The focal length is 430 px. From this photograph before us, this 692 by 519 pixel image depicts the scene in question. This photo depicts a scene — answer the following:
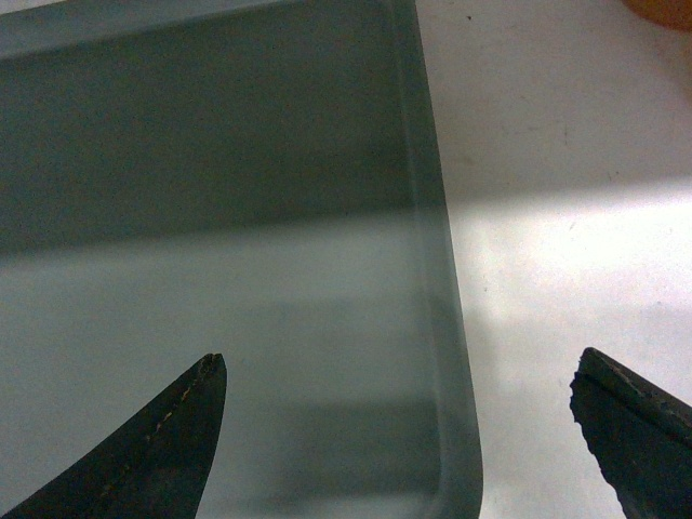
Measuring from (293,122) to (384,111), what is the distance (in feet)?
0.127

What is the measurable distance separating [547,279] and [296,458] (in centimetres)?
10.3

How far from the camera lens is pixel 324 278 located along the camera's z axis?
0.519 ft

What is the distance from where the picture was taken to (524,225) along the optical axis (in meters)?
0.157

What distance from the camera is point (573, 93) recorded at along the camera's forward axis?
0.181 m

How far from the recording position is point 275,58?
18.8 centimetres

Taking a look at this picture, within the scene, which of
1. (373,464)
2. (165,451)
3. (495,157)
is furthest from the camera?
(495,157)

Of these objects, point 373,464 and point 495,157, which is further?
point 495,157

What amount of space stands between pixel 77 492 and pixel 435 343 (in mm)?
108

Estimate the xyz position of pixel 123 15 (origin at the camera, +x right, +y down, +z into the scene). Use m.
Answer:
(-0.117, -0.125, 0.215)

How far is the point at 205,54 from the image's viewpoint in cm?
19.9

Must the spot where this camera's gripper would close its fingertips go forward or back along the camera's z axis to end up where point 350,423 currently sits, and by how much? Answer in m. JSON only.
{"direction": "forward", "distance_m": 0.038}

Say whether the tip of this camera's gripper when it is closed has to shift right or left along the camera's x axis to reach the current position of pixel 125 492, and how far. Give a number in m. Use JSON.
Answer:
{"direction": "left", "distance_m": 0.044}

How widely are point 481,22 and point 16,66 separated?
0.229 metres

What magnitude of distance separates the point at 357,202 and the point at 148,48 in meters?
0.136

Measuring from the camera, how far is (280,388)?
14.6 centimetres

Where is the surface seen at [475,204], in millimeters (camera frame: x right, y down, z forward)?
(45, -23, 165)

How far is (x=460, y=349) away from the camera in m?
0.145

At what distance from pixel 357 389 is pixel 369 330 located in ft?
0.066

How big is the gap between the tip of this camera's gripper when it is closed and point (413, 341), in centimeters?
4.7

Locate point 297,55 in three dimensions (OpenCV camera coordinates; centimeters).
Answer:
(-2.6, -9.0, 18.5)

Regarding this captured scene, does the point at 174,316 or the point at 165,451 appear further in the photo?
the point at 174,316

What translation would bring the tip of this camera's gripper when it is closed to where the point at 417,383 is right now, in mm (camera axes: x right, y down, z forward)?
(11, 16, 41)

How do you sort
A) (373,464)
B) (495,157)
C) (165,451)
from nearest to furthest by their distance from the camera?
(165,451) → (373,464) → (495,157)

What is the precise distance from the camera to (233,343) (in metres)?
0.155

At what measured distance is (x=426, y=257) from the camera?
0.514 feet
